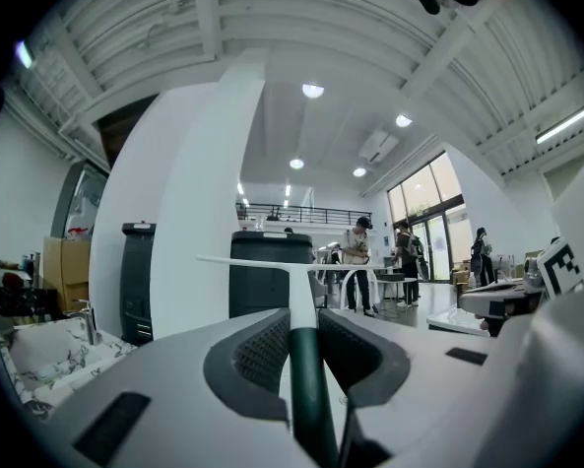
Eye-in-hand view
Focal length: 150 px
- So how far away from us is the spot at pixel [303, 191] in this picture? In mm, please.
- about 6229 millimeters
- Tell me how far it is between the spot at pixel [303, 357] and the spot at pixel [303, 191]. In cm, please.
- about 645.4 centimeters
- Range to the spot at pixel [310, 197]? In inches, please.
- about 245.1 inches
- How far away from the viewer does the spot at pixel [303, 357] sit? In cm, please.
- about 7.9 centimeters
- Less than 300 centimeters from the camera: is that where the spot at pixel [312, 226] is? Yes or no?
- no
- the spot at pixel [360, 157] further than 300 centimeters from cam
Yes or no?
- yes
